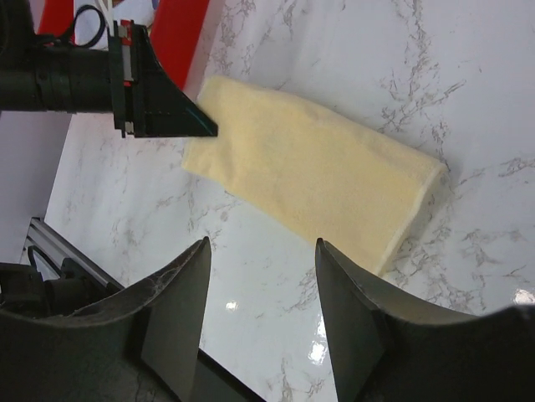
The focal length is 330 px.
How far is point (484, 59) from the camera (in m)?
0.273
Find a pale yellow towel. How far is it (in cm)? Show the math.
Location: (337, 180)
Opposite edges: (219, 126), (412, 220)
Apparent size = √((412 − 219)² + (220 − 126)²) = 215 px
Physical size ≈ 21.6 cm
Distance from the camera = focal length × physical size / apparent size = 330 × 21.6 / 215 = 33.2 cm
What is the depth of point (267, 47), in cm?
41.1
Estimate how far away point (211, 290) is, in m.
0.413
